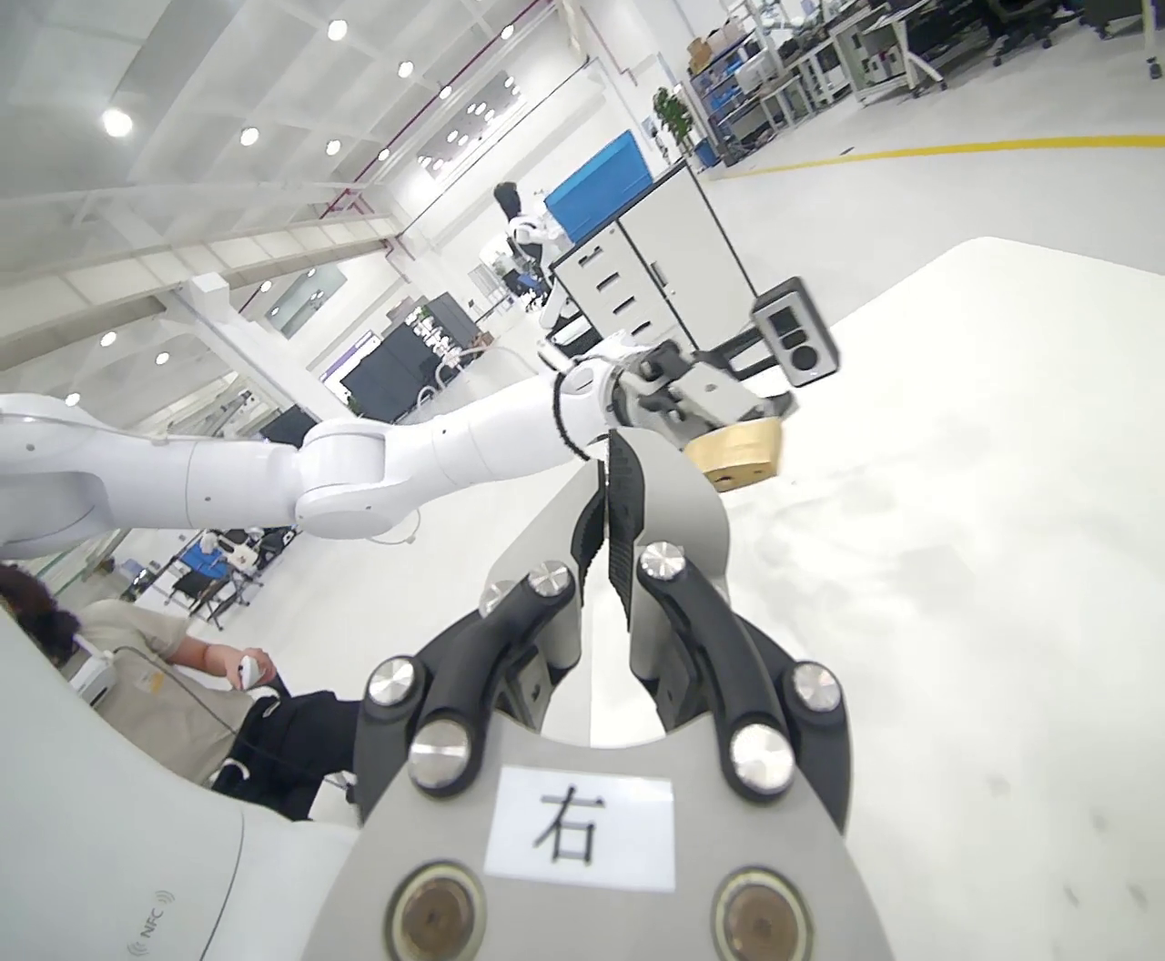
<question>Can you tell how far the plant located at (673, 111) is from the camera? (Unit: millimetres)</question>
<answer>5303 millimetres</answer>
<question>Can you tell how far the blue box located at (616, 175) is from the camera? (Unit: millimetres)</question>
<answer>1797 millimetres</answer>
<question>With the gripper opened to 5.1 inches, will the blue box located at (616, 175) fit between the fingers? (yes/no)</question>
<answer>no</answer>
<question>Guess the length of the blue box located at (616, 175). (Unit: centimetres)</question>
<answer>44.1 centimetres</answer>
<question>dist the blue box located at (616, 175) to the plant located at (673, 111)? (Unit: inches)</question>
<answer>191.8 inches</answer>
